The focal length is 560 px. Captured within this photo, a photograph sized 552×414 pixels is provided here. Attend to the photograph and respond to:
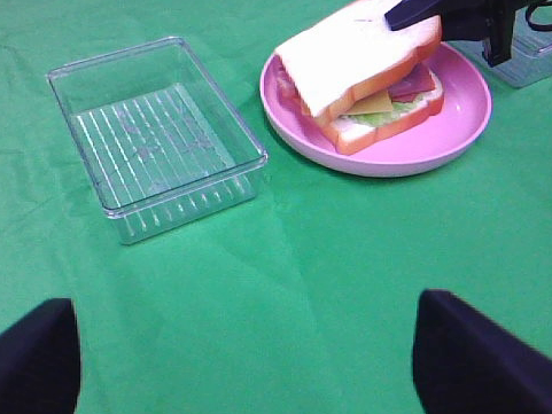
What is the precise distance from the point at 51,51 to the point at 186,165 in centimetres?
23.8

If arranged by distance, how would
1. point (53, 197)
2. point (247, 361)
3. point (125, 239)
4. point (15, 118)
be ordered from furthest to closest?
point (15, 118) → point (53, 197) → point (125, 239) → point (247, 361)

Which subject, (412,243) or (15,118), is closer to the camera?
(412,243)

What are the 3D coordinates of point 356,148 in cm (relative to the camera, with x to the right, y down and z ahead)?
(7.1, -5.2, 50.6)

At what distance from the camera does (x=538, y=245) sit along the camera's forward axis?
1.505 ft

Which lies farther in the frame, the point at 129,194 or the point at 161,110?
the point at 161,110

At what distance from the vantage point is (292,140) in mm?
493

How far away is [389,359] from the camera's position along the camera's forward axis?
0.391 metres

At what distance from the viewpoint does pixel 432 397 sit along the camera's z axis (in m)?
0.116

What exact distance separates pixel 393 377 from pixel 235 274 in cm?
13.0

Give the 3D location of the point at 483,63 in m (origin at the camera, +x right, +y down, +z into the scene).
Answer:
(0.218, -0.152, 0.610)

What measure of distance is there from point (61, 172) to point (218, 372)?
232 mm

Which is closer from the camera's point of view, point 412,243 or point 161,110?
point 412,243

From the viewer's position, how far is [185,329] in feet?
1.301

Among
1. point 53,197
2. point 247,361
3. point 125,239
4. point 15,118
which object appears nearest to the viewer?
point 247,361

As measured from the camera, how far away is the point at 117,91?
0.547 meters

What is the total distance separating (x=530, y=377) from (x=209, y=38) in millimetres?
593

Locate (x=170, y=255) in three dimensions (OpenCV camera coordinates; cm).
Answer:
(-8.2, 3.7, 43.6)

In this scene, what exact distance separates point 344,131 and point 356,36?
8.3 cm

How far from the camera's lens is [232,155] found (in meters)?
0.507

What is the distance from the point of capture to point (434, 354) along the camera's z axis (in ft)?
0.372

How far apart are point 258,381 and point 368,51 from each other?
0.283 m

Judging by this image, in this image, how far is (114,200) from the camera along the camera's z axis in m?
0.469
